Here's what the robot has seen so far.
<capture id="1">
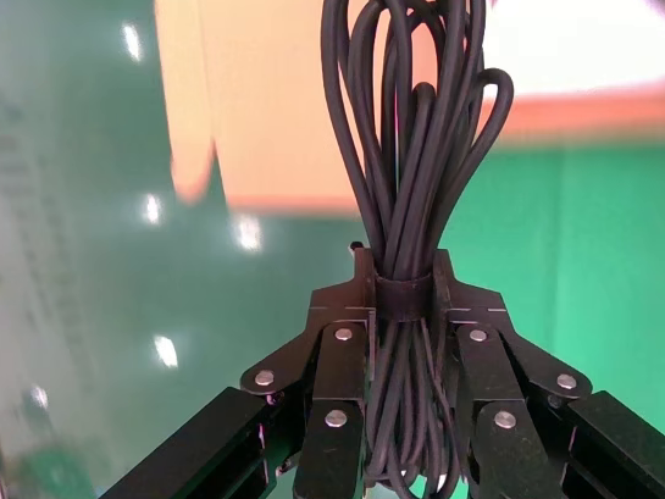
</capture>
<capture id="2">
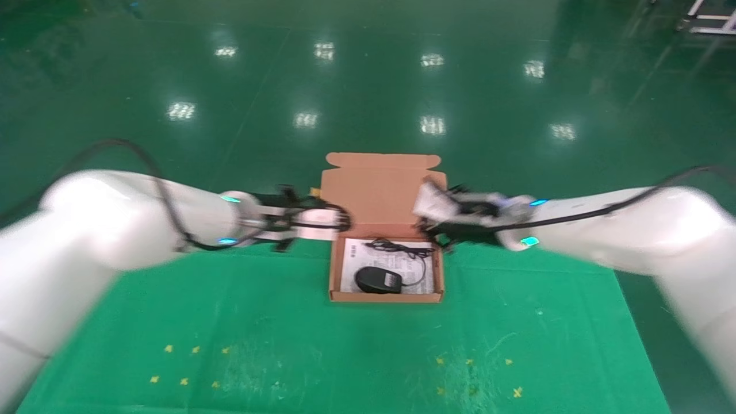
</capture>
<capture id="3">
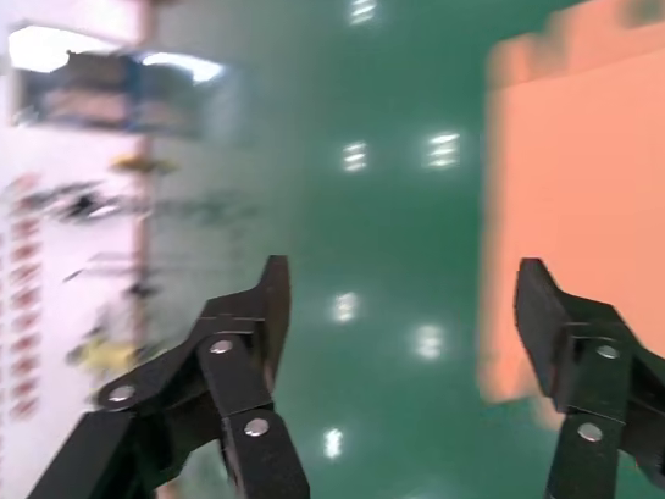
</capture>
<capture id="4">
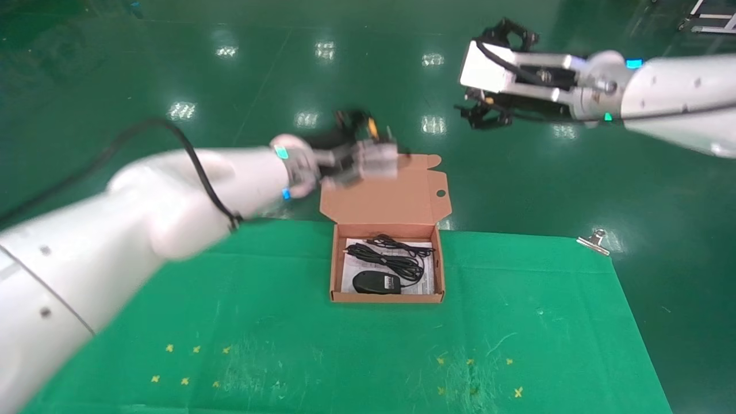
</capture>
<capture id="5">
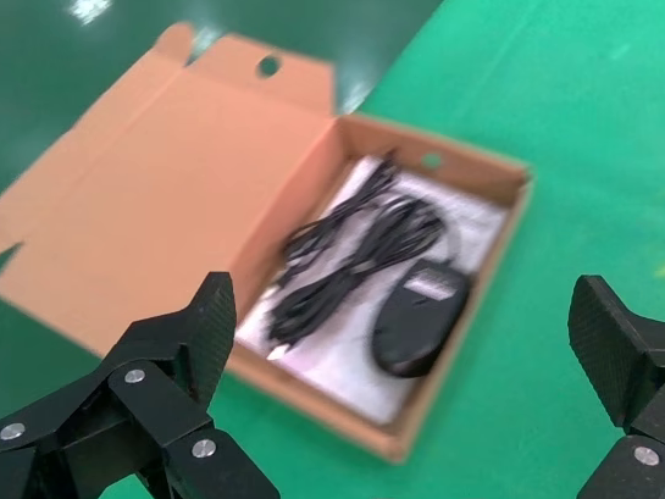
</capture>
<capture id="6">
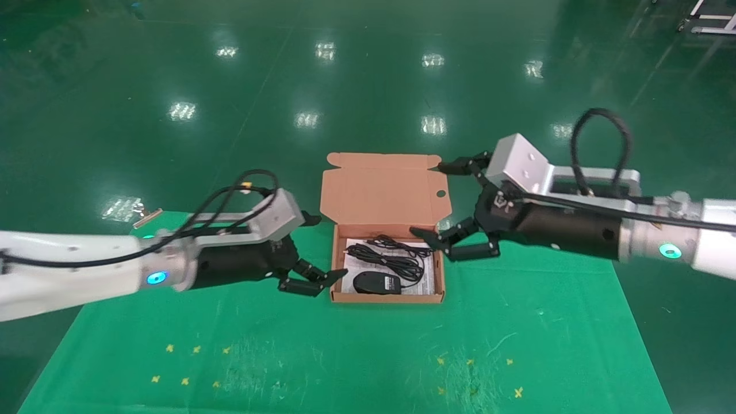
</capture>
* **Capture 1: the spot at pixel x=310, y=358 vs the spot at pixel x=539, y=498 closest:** the spot at pixel x=539, y=498
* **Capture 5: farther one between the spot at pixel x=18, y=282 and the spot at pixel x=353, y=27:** the spot at pixel x=353, y=27
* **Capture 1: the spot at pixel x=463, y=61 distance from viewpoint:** 5.4 in
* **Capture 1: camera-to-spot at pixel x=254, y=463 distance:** 3.9 in
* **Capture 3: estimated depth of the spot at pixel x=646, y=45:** 13.6 in
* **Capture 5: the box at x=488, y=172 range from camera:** 16.7 in
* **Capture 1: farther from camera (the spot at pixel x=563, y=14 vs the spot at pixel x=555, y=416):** the spot at pixel x=563, y=14
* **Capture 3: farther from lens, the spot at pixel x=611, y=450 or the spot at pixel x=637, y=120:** the spot at pixel x=637, y=120
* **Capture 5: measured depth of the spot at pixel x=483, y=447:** 13.7 in
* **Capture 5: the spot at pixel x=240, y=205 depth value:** 17.7 in
